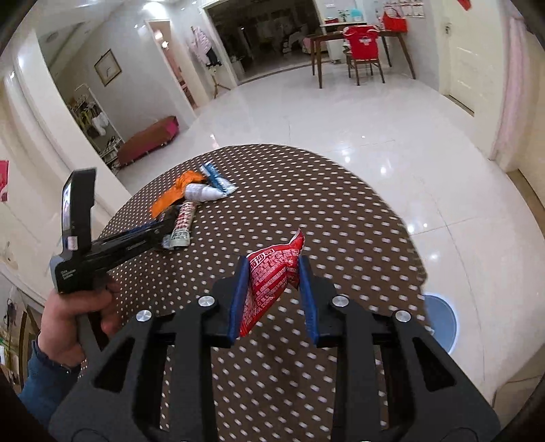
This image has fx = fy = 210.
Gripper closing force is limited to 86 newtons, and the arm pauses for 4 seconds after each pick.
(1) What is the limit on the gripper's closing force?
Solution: 86 newtons
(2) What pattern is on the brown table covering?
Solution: Light-coloured dots
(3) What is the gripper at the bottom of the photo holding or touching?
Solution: It has a crumpled red and white packet at its fingertips.
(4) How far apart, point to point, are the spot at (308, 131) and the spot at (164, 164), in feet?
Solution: 5.7 ft.
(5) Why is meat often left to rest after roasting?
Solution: Resting helps the meat keep more of its juices when it is cut.
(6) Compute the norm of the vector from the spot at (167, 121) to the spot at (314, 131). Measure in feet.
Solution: 7.3 ft.
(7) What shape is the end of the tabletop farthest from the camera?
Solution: Rounded
